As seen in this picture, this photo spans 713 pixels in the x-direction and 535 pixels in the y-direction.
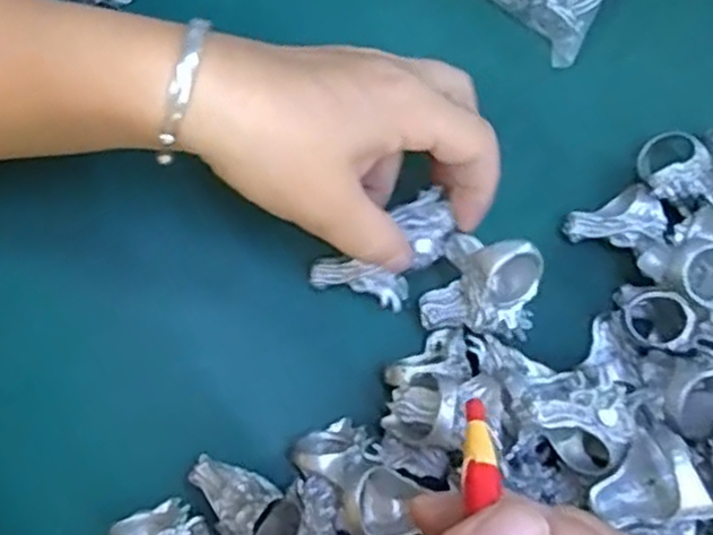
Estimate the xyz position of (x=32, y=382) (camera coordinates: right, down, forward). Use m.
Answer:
(-0.138, 0.049, 0.304)

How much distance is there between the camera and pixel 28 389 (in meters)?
0.30

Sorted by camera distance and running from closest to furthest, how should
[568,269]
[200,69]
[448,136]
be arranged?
[200,69] < [448,136] < [568,269]

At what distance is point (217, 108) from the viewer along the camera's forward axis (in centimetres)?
24.1

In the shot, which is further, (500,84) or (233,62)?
(500,84)

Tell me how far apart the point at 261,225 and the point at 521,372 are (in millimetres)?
117

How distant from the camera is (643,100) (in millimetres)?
375

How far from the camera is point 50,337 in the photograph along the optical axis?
0.31 meters

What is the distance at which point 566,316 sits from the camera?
342mm

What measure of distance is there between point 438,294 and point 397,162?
0.188 feet

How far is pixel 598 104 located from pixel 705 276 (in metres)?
0.10

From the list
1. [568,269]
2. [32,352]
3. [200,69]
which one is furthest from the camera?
[568,269]

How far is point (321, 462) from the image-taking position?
0.29 meters

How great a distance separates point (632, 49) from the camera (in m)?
0.38

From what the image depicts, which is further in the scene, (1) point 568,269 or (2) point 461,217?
(1) point 568,269

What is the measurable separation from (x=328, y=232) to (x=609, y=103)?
171 mm

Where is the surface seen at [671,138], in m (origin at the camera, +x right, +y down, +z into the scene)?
(0.131, -0.057, 0.348)

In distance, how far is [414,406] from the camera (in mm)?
288

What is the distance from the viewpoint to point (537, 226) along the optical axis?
13.73 inches

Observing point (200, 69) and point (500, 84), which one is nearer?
point (200, 69)

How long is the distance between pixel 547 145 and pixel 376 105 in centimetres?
12.9

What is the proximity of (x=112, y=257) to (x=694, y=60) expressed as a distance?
11.37 inches

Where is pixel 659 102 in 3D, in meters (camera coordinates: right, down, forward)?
(0.137, -0.079, 0.377)
